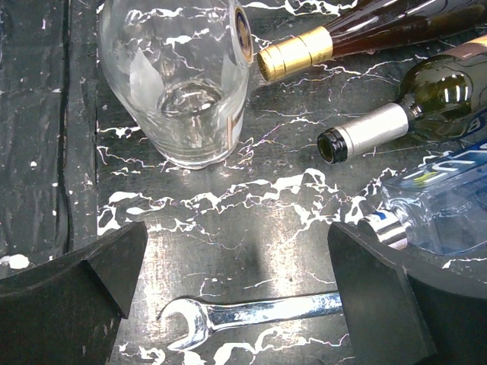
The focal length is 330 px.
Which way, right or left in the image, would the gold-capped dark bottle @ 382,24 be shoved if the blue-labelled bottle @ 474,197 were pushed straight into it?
Left
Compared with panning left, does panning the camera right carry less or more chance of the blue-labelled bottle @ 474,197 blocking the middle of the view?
More
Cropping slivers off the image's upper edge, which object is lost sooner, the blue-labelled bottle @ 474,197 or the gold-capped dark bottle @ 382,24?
The gold-capped dark bottle
